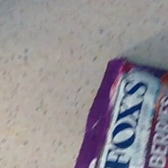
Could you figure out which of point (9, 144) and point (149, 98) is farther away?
point (9, 144)
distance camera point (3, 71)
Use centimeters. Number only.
33.7
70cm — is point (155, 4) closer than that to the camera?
Yes
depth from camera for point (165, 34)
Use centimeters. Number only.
32.4
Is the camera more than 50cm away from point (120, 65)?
No
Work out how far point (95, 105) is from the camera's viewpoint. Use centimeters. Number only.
29.8
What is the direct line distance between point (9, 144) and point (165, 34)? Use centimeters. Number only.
17.6
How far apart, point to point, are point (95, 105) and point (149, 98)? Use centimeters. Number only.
5.5
